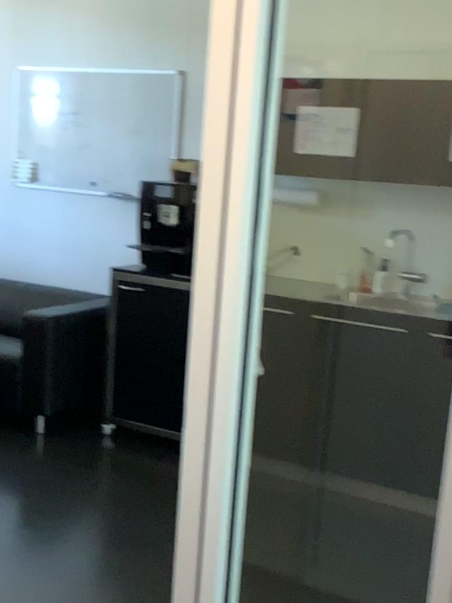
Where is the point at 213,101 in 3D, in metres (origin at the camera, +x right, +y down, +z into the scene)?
(-0.02, -0.34, 1.73)

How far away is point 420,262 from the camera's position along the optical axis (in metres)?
4.94

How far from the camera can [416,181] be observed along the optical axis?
472cm

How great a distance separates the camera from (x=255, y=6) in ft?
5.57

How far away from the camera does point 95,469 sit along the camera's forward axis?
472 centimetres

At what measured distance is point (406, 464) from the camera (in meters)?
4.51

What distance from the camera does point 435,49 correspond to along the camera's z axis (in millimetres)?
4876

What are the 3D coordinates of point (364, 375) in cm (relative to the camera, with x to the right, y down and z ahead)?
(62, 33, 455)

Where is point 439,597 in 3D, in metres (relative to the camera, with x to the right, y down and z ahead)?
(0.35, 0.48, 1.63)

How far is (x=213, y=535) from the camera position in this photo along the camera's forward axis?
6.07ft

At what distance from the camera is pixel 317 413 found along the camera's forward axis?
15.2ft

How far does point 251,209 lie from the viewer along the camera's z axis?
1.75 m
